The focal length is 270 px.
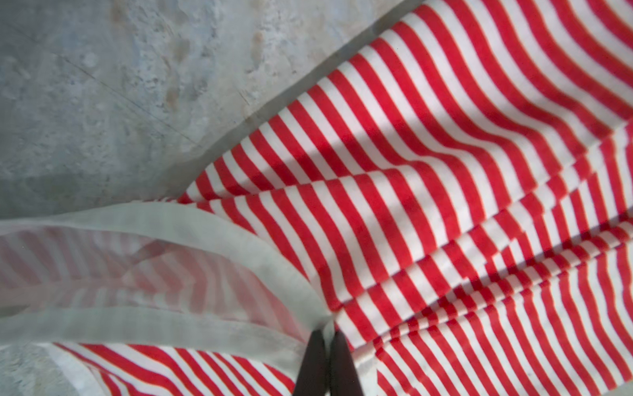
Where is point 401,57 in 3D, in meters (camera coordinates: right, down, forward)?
(0.032, -0.049, 0.097)

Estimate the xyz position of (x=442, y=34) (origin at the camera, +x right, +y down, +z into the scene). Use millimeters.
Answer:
(47, -56, 95)

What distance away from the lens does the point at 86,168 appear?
0.115 meters

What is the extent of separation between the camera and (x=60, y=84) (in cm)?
10.6

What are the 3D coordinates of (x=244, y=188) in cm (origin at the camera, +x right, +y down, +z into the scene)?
(-2.9, -0.4, 10.9)

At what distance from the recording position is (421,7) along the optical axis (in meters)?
0.095

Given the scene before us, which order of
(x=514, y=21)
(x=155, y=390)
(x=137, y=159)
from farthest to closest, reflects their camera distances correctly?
1. (x=155, y=390)
2. (x=137, y=159)
3. (x=514, y=21)

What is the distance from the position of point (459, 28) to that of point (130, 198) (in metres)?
0.148

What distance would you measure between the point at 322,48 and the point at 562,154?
0.099 m

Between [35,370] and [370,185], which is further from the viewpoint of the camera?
[35,370]

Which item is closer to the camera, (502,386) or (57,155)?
(57,155)

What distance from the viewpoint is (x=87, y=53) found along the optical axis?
10.3 cm

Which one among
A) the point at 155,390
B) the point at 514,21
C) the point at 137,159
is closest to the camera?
the point at 514,21

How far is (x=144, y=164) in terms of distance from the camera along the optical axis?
4.55 inches

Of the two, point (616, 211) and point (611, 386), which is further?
point (611, 386)

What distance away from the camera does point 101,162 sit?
115mm

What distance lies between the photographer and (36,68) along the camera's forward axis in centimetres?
10.4

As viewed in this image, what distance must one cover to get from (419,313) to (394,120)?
0.081 meters

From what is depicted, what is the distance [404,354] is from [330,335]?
5.8 centimetres

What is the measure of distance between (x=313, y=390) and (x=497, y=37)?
0.124 m

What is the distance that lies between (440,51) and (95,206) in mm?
155

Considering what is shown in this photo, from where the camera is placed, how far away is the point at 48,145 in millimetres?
112

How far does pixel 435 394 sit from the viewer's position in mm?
139
